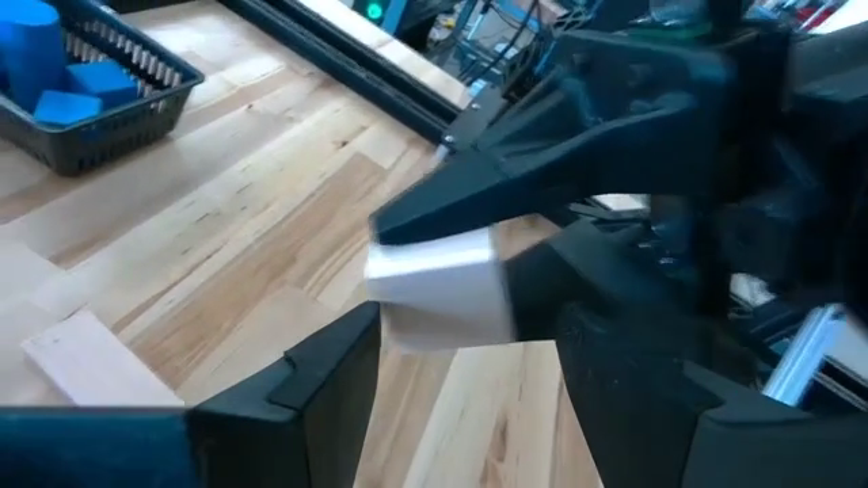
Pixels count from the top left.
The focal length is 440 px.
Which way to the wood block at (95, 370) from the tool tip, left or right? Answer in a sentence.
To line up with the wood block at (95, 370), the gripper must shift left.

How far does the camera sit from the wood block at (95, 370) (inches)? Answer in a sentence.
The wood block at (95, 370) has a depth from the camera of 8.2 inches.

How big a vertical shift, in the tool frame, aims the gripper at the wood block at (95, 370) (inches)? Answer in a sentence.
Viewed through the wrist-mounted camera, the wood block at (95, 370) is displaced vertically from the gripper's boresight by 2.8 inches down.

